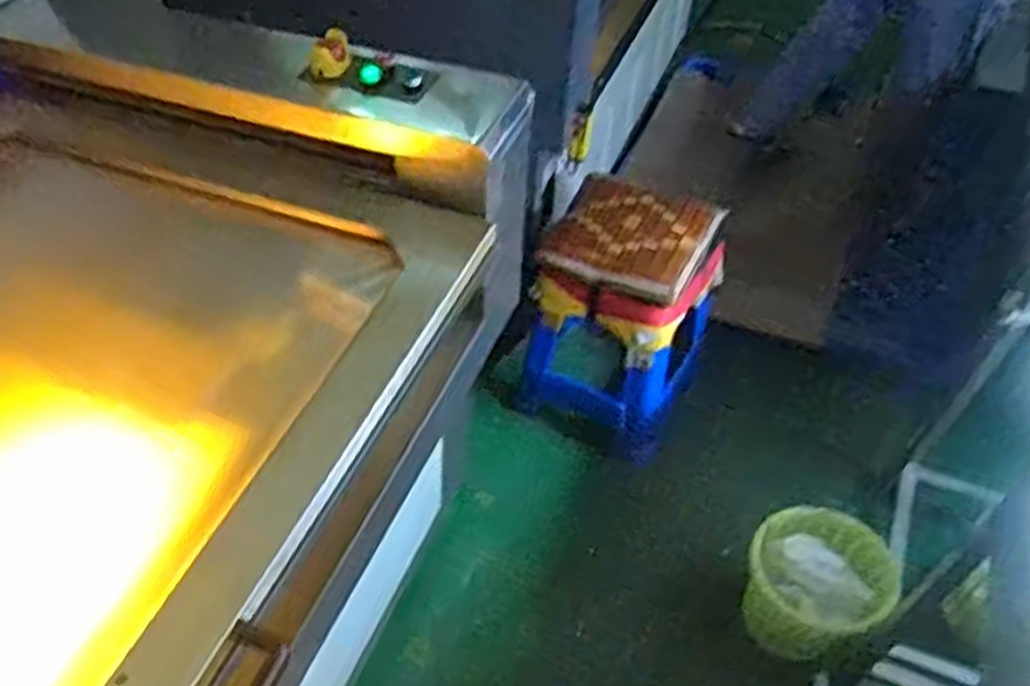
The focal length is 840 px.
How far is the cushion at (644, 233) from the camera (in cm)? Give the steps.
Edges: (560, 217), (703, 260)
Actual size: about 31.3 cm
Apparent size = sqrt((703 - 560)^2 + (260 - 217)^2) = 149 px
Distance from the camera = focal length * actual size / apparent size = 840 * 31.3 / 149 = 176.5 cm
